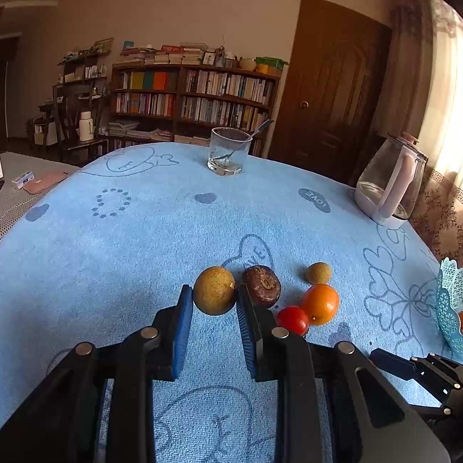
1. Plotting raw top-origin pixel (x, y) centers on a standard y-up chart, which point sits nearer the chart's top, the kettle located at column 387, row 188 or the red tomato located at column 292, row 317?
The red tomato.
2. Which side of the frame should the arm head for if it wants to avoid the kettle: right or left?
Left.
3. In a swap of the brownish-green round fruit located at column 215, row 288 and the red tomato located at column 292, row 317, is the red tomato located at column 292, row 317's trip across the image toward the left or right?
Left.
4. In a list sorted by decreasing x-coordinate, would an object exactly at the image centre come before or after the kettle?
After.
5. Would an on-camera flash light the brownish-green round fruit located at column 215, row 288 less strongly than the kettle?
No.
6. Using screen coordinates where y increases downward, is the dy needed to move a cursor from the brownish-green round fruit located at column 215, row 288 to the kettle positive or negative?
Negative.
